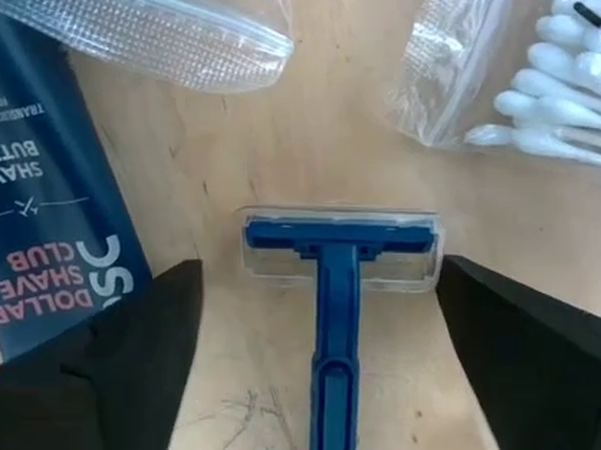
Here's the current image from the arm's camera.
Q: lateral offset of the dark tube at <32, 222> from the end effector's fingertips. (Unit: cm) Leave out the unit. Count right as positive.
-6.6
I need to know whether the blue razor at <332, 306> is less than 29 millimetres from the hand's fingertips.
Yes.
